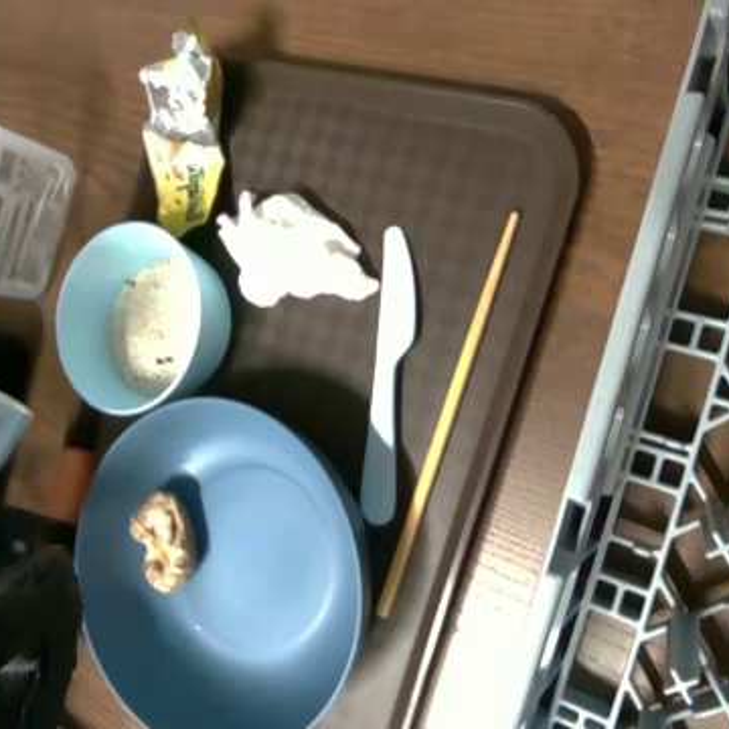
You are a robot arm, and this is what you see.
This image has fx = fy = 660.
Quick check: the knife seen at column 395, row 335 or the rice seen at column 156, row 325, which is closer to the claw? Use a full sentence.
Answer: In the comparison of the knife seen at column 395, row 335 and the rice seen at column 156, row 325, the gripper's nearest is the knife.
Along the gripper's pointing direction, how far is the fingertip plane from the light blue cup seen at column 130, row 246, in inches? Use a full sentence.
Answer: In the pointing direction, the distance still to close between the jaws and the light blue cup seen at column 130, row 246 is 13.4 inches.
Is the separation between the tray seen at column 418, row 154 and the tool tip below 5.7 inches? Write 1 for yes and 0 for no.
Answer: 0
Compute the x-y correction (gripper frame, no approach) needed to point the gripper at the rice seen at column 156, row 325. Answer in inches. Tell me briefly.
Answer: Shift 7.1 inches to the left and 3.5 inches down.
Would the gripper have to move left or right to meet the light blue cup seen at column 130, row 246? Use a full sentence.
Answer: To bring the tool in line with the light blue cup seen at column 130, row 246, nudge it left.
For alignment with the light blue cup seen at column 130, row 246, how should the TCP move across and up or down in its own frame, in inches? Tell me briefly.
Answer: You'd move 7.5 inches to the left and 1.4 inches down.
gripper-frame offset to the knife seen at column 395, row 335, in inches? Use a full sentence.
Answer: You'd move 0.7 inches to the left, 2.9 inches down and 11.0 inches forward.
